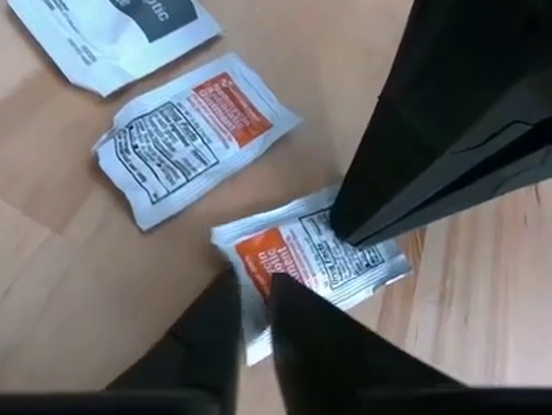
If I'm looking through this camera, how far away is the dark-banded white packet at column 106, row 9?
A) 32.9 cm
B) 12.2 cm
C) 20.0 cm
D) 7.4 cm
B

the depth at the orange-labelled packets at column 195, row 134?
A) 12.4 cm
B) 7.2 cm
A

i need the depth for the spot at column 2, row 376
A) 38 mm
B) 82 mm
B

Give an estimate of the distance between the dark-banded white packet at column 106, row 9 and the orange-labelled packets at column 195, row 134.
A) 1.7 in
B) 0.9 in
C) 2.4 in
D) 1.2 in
A

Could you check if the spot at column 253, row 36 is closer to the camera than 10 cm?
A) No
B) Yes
A

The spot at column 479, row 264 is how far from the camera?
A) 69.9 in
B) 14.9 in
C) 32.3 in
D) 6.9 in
D

